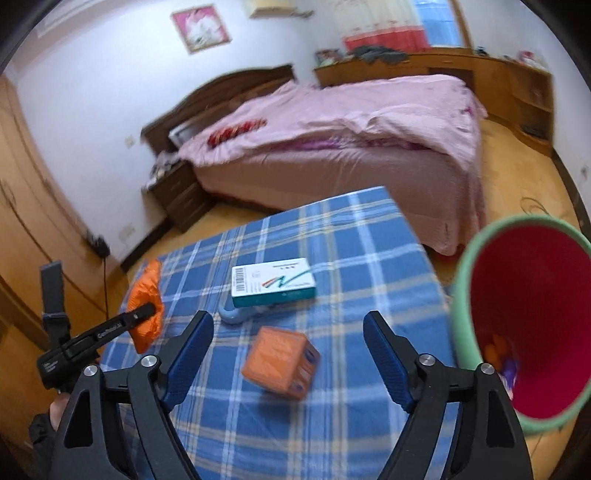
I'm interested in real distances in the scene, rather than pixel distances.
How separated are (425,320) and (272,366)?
5.66 inches

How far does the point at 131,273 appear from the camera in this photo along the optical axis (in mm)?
1712

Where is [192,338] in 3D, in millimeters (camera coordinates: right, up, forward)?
(-42, -37, 89)

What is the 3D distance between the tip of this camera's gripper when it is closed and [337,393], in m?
0.10

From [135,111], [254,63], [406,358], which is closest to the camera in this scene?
[406,358]

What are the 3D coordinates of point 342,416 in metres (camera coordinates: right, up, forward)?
(0.043, -0.135, 0.150)

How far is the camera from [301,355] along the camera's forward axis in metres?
0.16

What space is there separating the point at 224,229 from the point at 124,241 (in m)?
1.05

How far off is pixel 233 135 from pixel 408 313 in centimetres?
155.6

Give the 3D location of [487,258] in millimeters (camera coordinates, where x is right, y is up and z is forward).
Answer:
(223, -6, 187)

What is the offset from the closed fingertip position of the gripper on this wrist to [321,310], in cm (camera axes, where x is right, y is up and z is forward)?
(3.2, -2.4, 10.6)

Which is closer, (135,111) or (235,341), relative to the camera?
(235,341)

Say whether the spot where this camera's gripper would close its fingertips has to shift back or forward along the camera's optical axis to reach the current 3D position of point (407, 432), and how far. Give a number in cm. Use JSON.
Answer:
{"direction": "back", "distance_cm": 8.7}

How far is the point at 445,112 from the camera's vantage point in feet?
2.00

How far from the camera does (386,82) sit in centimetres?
142.4

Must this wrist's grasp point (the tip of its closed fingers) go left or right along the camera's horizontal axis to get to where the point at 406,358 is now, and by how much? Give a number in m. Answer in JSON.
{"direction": "right", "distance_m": 0.043}

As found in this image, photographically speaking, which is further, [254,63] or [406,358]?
[254,63]

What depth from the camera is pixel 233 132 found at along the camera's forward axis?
4.532 feet

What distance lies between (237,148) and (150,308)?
121.1 cm

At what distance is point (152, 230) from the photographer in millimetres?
1881

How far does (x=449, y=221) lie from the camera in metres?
0.60

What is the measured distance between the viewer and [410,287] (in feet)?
0.69

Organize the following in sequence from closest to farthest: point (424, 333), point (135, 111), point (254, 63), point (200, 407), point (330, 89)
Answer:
point (424, 333), point (200, 407), point (135, 111), point (330, 89), point (254, 63)

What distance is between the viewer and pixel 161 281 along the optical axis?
1.303 ft

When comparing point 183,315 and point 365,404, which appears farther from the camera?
point 183,315

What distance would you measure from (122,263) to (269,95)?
237.0 cm

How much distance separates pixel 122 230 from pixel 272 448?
7.106 ft
